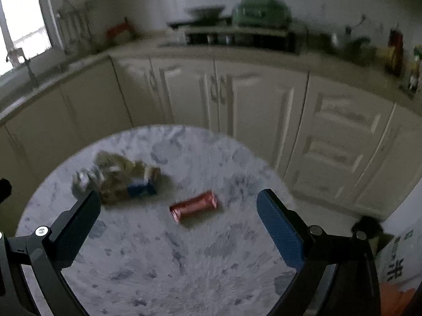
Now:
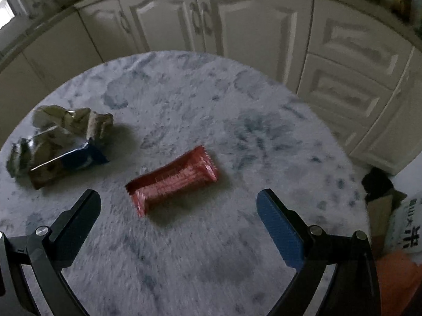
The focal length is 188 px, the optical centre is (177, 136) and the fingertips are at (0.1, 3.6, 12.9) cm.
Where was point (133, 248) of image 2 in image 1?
[169, 238]
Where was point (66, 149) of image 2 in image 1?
[125, 183]
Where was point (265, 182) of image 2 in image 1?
[241, 210]
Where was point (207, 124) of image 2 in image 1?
[214, 179]
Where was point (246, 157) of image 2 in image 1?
[233, 197]
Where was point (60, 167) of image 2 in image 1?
[124, 193]
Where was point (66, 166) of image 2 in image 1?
[129, 194]
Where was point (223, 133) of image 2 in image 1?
[223, 184]
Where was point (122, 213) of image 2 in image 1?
[164, 220]
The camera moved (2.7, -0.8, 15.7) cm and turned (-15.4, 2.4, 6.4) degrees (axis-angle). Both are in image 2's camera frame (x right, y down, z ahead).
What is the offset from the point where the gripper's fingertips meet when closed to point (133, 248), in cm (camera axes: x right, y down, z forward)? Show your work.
Same point in image 1: (169, 238)
Lens distortion: large, but it mostly cancels out here
Without the rotation = (169, 238) rotated by (15.4, -2.4, -6.4) degrees = (170, 180)
Disparity in y = 180 - 248 = -68 px
Pixels from centre = 180 - 136 = 44 px
Depth = (focal length * move down - pixels from centre * move ahead) / disparity = (188 * (-0.8) - 44 * 15.7) / (-68) = (-150.4 - 690.8) / (-68) = -841.2 / (-68) = 12.4 cm
Right of the camera ~ -3.4 cm
Down from the camera ~ 8.7 cm
From the fingertips = (right, down, depth) - fingertips = (-3.4, 8.7, 12.4) - (0.1, 3.6, 12.9) = (-3.5, 5.1, -0.5) cm
Between the fingers? no
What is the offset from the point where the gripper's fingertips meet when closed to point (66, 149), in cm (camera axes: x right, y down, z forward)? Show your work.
Same point in image 1: (125, 183)
Lens distortion: too large to triangulate
Depth by eye ~ 21.0 cm
Right of the camera ~ -14.1 cm
Down from the camera ~ 1.6 cm
From the fingertips = (right, down, depth) - fingertips = (-14.1, 1.6, 21.0) - (0.1, 3.6, 12.9) = (-14.2, -2.0, 8.1) cm
Between the fingers? no
